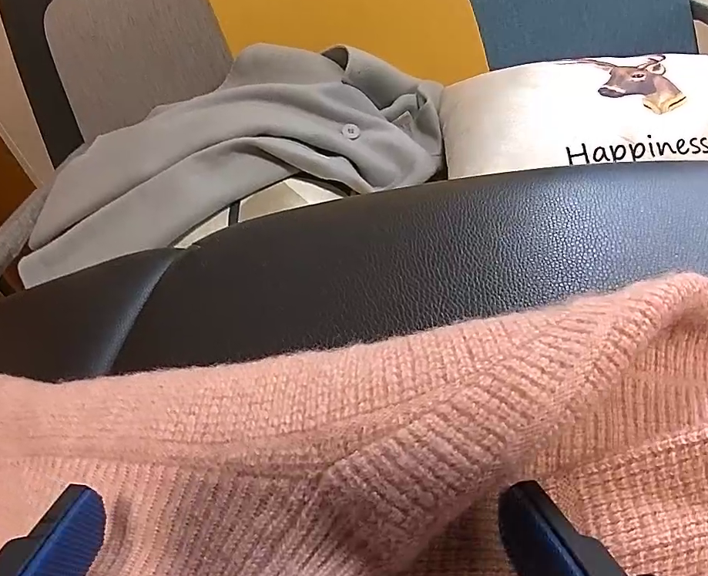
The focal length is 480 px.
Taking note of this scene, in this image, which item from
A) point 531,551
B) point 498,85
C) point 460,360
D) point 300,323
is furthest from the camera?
point 498,85

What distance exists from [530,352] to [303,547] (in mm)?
67

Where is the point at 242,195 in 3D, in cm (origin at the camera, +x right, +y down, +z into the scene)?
(-12.5, -10.7, 52.5)

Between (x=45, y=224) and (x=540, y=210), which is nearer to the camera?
(x=540, y=210)

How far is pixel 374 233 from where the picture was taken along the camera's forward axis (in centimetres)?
23.3

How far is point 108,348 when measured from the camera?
23.5 cm

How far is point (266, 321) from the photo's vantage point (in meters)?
0.21

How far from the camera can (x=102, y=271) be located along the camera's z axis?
1.025ft

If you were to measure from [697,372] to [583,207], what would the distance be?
120 millimetres

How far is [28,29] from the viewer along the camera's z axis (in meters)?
0.75

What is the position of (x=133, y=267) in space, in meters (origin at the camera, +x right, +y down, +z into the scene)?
(-0.147, -0.016, 0.296)

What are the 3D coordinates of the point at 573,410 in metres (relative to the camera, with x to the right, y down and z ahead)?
(0.047, 0.024, 0.091)

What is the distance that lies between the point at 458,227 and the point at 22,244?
2.412ft

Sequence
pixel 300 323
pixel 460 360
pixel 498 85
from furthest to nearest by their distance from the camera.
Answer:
pixel 498 85
pixel 300 323
pixel 460 360

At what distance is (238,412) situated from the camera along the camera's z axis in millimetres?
121

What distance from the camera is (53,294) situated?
32.1 centimetres

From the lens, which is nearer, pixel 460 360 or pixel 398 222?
pixel 460 360

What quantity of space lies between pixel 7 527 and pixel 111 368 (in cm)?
11.4

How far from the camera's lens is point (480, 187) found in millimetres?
236

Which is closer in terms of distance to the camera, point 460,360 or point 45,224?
point 460,360

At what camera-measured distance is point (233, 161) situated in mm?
525

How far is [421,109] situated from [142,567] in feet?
1.99

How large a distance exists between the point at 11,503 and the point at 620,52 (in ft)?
2.67
